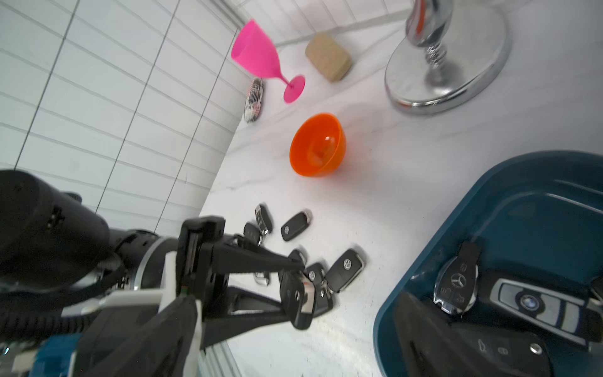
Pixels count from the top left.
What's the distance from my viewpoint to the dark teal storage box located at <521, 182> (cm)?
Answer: about 21.0 cm
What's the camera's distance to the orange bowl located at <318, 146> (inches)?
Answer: about 16.3 in
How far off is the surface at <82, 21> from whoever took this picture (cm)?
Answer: about 50.5 cm
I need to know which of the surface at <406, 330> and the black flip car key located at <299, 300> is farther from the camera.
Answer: the black flip car key located at <299, 300>
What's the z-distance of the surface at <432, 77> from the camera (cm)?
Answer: about 30.0 cm
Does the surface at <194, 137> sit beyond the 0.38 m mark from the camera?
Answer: yes
